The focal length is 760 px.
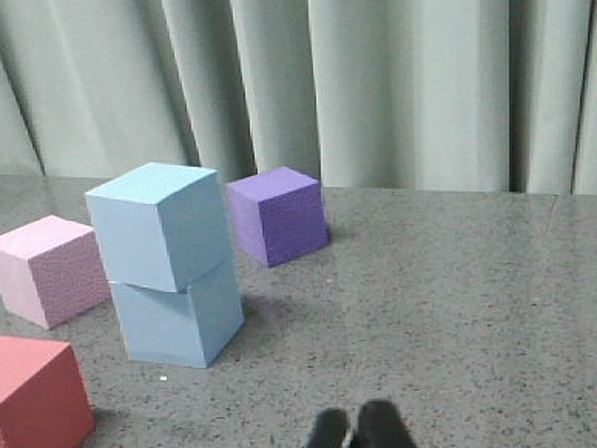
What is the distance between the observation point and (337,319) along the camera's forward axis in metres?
0.55

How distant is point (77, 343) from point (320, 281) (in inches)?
7.29

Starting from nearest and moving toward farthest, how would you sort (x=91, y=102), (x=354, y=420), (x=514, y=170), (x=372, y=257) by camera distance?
(x=354, y=420) < (x=372, y=257) < (x=514, y=170) < (x=91, y=102)

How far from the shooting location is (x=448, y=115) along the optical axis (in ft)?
2.38

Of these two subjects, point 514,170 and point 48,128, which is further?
point 48,128

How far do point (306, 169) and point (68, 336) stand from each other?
35.8 cm

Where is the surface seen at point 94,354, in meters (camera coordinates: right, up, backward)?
(-0.142, -0.092, -0.543)

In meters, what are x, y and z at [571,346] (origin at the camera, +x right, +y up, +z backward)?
(0.174, -0.078, -0.473)

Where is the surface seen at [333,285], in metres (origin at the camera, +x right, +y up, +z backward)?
(0.028, -0.048, -0.592)

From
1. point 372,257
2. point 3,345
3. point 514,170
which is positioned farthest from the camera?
point 514,170

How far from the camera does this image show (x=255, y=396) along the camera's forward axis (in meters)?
0.47

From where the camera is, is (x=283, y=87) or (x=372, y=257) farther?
(x=283, y=87)

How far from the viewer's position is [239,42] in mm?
783

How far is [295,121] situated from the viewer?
0.82 metres

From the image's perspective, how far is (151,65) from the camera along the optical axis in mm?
837

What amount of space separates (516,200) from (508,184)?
1.66 inches

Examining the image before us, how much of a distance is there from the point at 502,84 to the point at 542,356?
1.019 ft

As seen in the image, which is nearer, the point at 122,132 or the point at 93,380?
the point at 93,380

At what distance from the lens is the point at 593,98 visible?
66.3 cm

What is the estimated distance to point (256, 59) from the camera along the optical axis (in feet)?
2.58

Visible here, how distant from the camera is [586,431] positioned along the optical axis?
0.40m

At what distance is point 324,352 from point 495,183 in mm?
312

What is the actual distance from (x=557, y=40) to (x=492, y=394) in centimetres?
35.1
